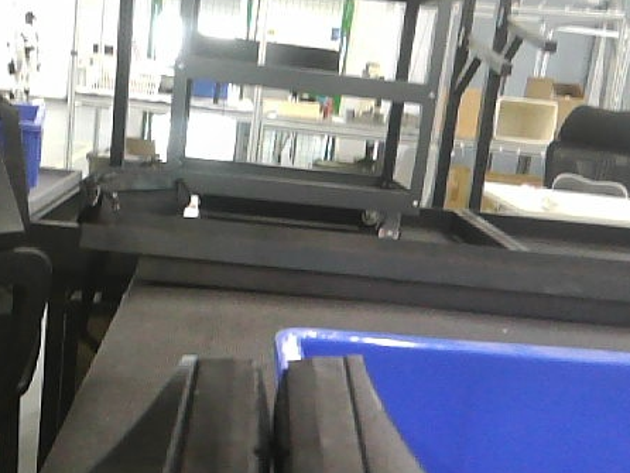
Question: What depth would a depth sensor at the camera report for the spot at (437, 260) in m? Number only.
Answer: 1.07

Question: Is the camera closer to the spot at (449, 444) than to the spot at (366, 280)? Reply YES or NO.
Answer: YES

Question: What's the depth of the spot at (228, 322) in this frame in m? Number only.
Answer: 0.92

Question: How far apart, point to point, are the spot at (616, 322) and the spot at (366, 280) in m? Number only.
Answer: 0.38

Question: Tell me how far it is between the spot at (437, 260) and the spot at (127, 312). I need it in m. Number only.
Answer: 0.46

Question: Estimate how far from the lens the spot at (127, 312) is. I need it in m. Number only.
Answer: 0.91

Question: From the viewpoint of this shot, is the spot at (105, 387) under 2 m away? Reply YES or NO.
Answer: YES

